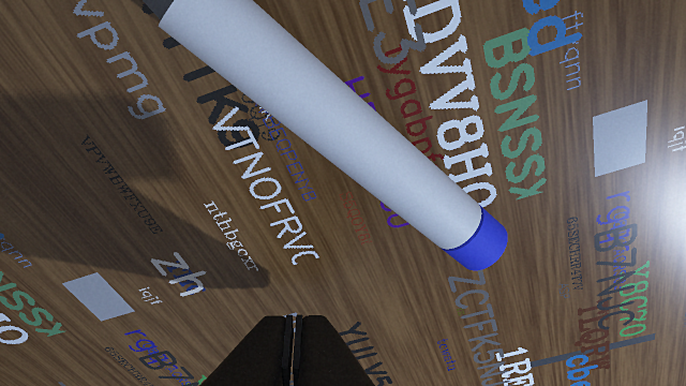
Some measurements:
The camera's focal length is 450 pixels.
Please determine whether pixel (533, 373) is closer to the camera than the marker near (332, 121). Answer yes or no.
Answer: no
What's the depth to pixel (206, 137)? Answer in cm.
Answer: about 11.3 cm
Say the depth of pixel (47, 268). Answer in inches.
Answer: about 5.4 in
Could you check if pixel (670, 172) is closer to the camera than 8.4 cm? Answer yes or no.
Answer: no
